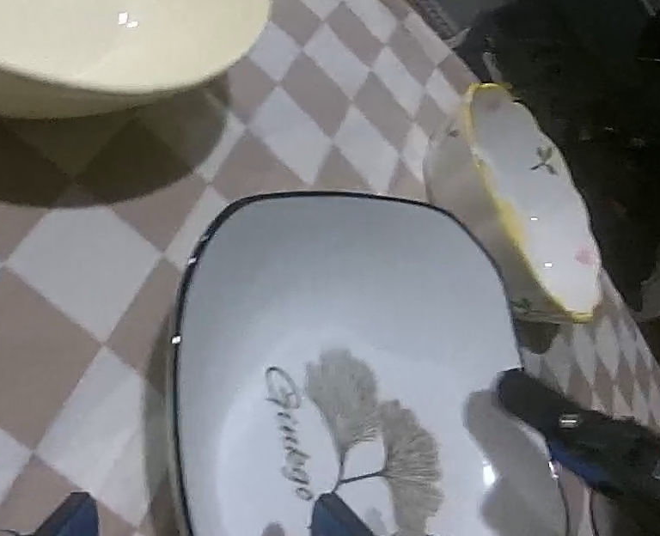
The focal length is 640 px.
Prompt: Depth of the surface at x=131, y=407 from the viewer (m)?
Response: Close to 0.187 m.

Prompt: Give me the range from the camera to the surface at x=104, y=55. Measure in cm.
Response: The depth is 22.4 cm.

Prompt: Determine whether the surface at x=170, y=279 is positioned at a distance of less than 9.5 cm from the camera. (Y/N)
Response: N

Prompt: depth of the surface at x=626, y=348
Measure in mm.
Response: Estimated at 537 mm.

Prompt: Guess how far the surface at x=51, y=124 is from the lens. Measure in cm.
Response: I'd estimate 20.4 cm.

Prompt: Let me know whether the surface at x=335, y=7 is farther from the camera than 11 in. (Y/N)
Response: Y

